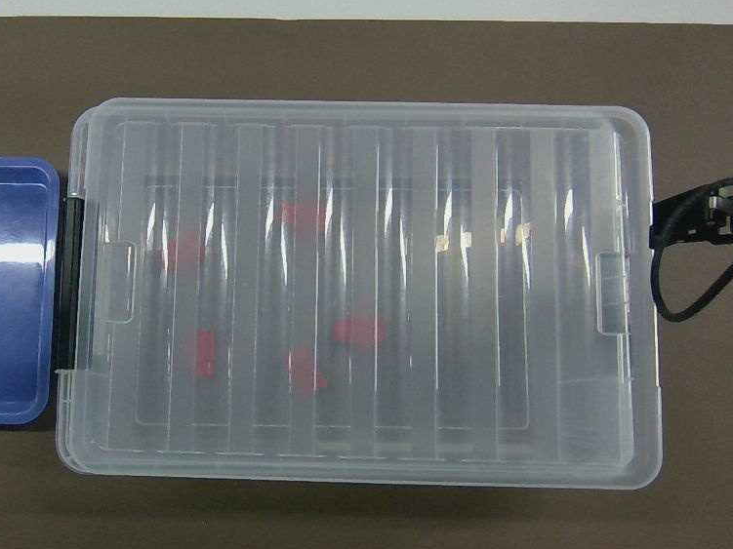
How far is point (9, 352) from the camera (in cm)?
84.4
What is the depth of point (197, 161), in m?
0.702
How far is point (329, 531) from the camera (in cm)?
82.4
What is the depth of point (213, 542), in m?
0.822
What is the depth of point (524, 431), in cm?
65.4
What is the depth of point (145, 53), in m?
0.892
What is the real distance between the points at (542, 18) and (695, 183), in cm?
29.9
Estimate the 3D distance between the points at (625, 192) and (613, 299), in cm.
11.2
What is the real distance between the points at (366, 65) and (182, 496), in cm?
60.9
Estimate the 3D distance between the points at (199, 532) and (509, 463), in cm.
38.4
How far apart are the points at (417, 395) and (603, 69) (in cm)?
54.5
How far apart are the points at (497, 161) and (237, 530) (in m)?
0.528
